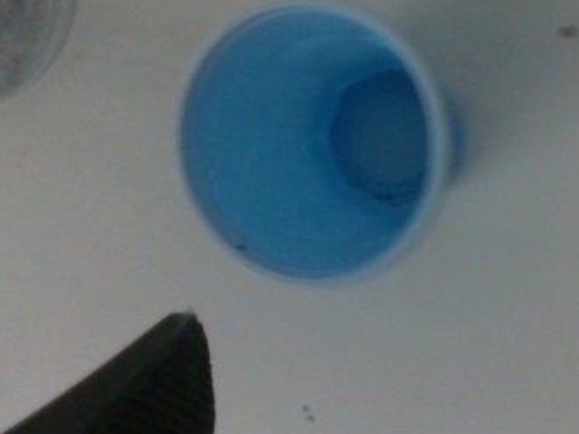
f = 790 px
In the photo, the cup is found to the left of the gripper.
The distance from the camera to the cup is 26 centimeters.
